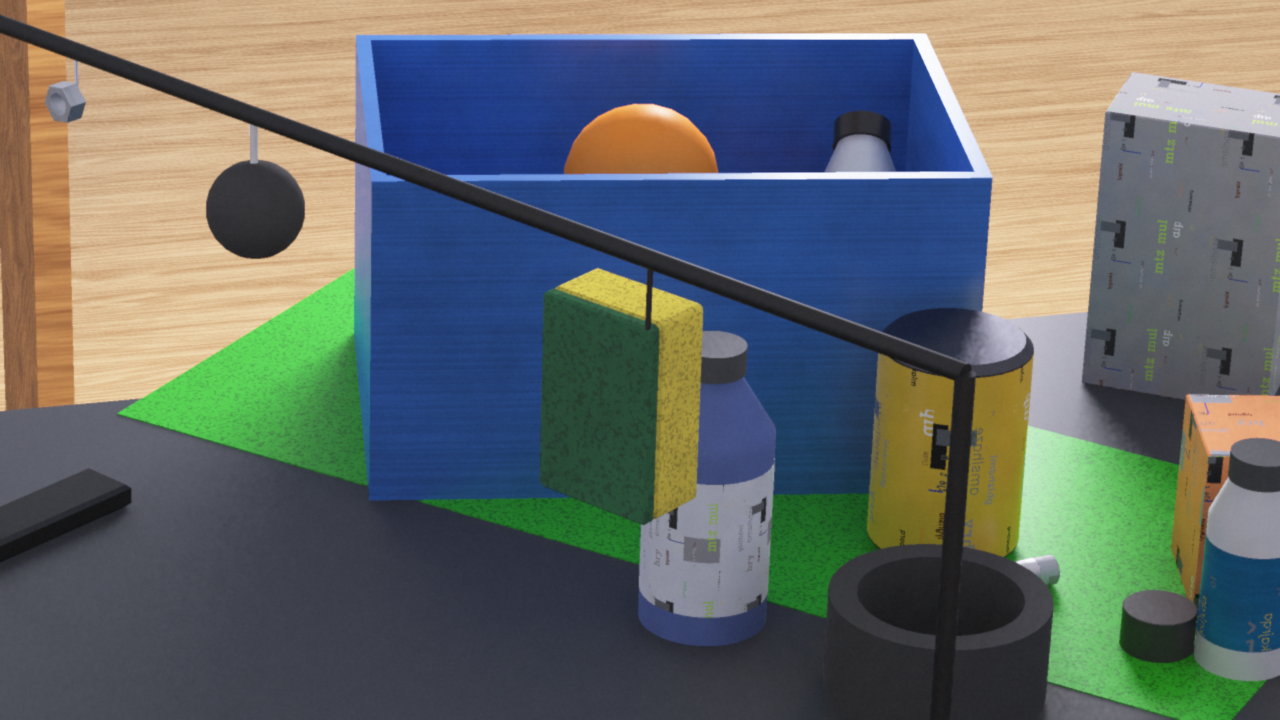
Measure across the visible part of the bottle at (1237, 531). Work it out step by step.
Physical size ≈ 11.2 cm
Opposite edges: (1237, 442), (1237, 679)
Apparent size = 679 - 442 = 237 px
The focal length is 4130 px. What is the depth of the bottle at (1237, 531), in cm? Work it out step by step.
Depth = focal length × physical size / apparent size = 4130 × 11.2 / 237 = 195.2 cm
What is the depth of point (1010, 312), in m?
4.203
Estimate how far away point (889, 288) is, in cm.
201.6
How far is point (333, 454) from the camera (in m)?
2.081
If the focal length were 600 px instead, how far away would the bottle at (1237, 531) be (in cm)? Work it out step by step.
Depth = focal length × physical size / apparent size = 600 × 11.2 / 237 = 28.4 cm
